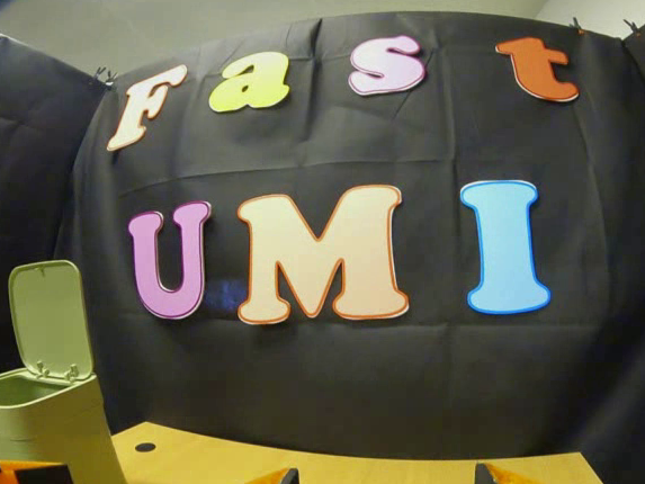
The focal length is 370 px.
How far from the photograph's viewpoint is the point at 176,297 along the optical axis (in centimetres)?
87.2

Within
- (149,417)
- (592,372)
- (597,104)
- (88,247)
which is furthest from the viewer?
(88,247)

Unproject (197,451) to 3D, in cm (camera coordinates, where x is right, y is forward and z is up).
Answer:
(-32.3, 67.3, -52.7)

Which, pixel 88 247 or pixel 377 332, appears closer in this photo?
pixel 377 332

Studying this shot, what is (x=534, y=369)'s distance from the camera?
60.2 cm

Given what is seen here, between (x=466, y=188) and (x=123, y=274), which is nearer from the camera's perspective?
(x=466, y=188)

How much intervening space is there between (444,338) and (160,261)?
754 millimetres

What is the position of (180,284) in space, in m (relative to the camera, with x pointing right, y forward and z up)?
(-0.372, 0.881, -0.107)

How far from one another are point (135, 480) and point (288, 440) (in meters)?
0.390

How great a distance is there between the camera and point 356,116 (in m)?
0.864

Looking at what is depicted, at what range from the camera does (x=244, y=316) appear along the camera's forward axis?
2.632ft

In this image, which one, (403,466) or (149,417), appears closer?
(403,466)

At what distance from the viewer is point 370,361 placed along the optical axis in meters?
0.709

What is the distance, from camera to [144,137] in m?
1.048

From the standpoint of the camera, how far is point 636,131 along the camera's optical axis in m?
0.641

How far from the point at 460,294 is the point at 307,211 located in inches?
15.71

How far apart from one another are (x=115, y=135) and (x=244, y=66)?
52.6 cm

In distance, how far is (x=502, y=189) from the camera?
0.716 m

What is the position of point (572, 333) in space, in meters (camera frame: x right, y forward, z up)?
(0.517, 0.592, -0.198)

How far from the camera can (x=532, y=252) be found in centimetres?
66.2

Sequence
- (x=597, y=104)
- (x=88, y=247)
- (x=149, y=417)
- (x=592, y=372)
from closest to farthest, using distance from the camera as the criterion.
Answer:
(x=592, y=372)
(x=597, y=104)
(x=149, y=417)
(x=88, y=247)

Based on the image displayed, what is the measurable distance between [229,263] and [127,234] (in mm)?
398

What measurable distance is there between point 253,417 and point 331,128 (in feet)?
2.686
